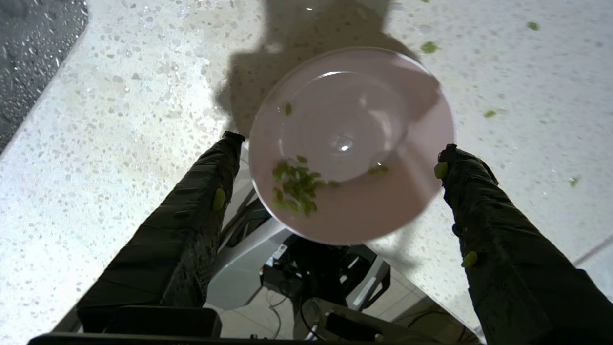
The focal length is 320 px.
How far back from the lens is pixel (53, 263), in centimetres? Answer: 24.7 cm
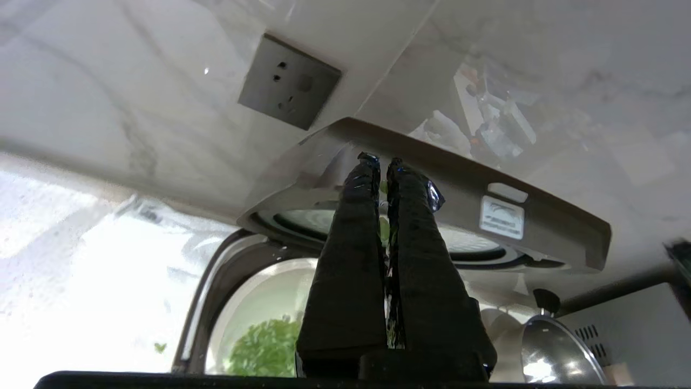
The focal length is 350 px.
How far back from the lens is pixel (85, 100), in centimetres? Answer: 41.7 cm
